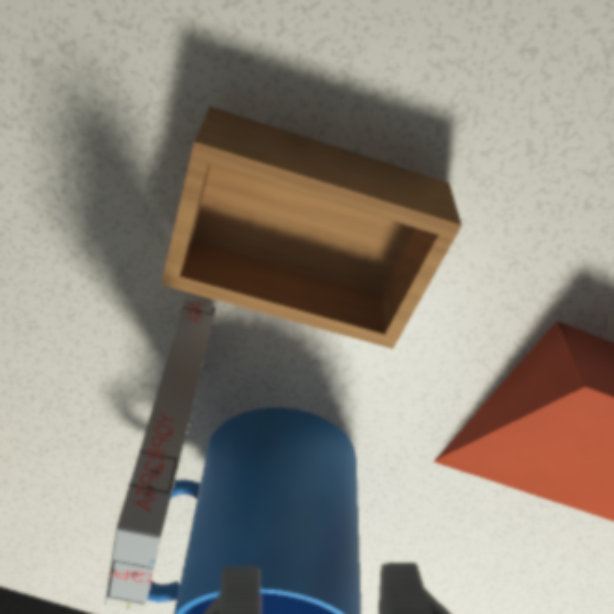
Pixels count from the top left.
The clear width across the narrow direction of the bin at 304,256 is 6 cm.
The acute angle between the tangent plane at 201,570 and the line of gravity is 1°.
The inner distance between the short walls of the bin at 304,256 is 10 cm.
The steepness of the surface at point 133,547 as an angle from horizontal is 0°.
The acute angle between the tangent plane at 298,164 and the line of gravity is 1°.
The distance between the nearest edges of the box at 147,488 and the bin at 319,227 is 3 cm.
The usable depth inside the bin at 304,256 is 3 cm.
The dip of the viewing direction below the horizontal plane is 53°.
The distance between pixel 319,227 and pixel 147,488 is 14 cm.
